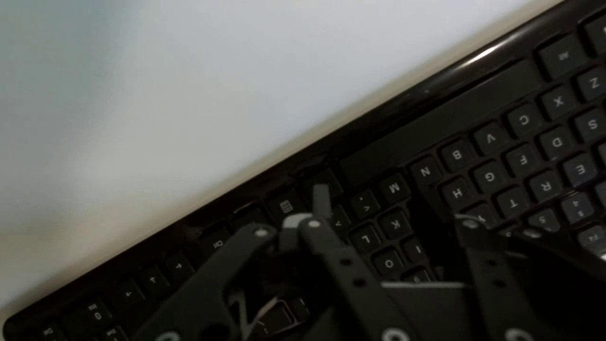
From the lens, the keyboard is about 7.3 in away.
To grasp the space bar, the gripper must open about 0.6 in.
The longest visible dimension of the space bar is 4.3 in.
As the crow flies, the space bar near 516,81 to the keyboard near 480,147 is 1.5 in.
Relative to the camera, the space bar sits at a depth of 7.0 in.
